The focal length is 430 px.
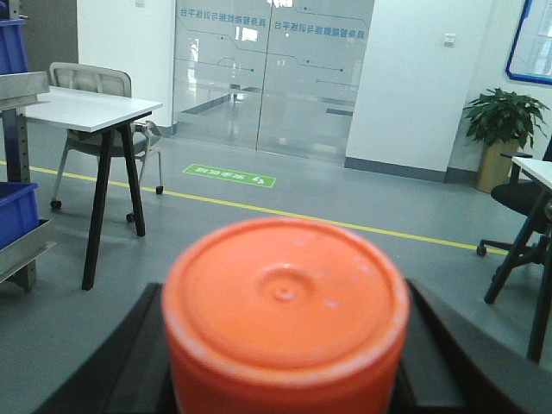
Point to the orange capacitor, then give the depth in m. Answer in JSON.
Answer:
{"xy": [285, 303], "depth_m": 0.076}

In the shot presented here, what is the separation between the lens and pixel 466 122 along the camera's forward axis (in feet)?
13.056

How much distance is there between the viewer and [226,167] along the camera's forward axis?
3745 mm

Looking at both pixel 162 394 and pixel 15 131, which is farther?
pixel 15 131

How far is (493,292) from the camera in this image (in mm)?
2125

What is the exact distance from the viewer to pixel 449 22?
365.5 centimetres

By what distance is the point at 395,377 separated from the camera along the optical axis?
3.01 inches

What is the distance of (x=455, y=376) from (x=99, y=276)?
6.864ft

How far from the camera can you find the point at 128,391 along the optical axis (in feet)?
0.235

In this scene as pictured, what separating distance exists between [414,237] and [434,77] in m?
1.729

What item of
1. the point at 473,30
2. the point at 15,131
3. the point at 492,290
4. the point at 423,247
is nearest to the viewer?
the point at 15,131

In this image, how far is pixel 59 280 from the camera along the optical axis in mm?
1898

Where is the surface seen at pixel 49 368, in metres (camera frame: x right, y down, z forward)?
(-0.754, 0.587, 1.431)

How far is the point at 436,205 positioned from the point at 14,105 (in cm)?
298.4

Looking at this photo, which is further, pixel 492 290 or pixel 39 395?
pixel 492 290

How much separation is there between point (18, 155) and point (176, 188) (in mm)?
1566

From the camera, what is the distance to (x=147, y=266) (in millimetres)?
2081

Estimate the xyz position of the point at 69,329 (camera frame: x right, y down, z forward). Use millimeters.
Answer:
(-779, 516, 1622)
